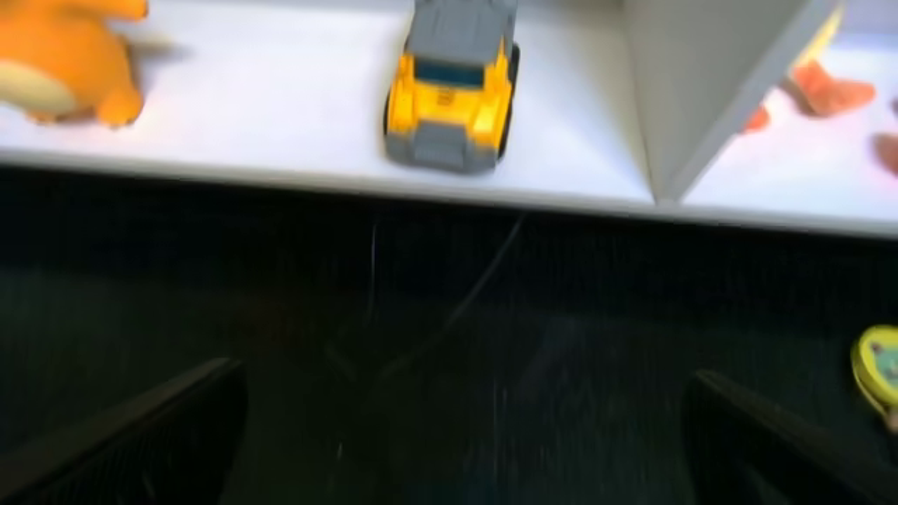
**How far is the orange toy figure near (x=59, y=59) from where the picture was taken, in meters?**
Approx. 0.21 metres.

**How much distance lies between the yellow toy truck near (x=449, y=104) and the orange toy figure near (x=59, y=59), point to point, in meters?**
Approx. 0.18 metres.

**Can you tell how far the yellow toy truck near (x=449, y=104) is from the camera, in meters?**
Approx. 0.21 metres.

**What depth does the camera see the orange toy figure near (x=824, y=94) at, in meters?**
Approx. 0.26 metres.

